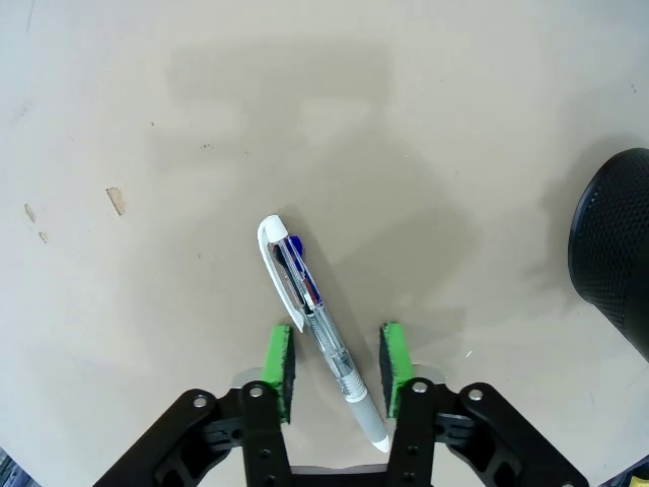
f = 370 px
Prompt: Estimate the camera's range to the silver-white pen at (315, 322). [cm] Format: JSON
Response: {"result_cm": 15}

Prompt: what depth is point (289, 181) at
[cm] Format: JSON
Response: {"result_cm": 13}

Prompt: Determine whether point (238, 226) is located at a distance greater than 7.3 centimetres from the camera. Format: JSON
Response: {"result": true}

